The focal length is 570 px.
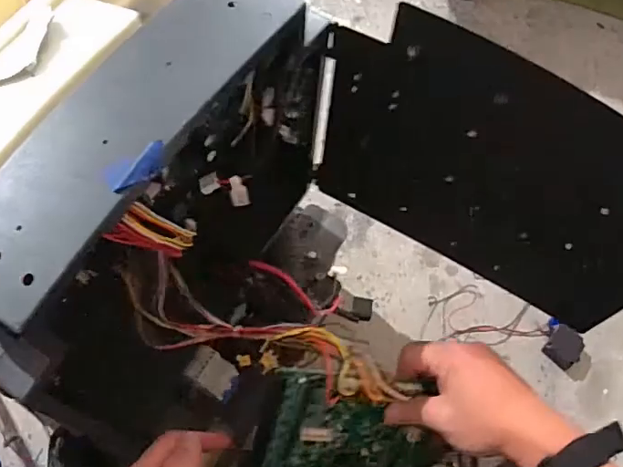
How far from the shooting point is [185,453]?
340 mm

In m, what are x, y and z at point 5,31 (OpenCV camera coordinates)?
(-0.212, -0.157, 0.346)

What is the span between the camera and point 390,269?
930 mm

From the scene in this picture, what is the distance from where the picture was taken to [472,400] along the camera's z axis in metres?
0.344

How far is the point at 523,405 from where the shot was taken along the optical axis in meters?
0.338

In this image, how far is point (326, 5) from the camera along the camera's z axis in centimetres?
127.9

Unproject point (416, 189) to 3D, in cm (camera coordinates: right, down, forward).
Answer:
(9.8, -4.3, 52.9)

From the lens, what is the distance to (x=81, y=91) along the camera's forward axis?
31.1 centimetres

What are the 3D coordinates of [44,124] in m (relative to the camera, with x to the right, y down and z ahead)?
(-0.151, -0.069, 0.299)

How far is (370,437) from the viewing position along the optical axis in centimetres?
40.6

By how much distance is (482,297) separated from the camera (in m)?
0.915

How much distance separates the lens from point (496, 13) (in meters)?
1.297
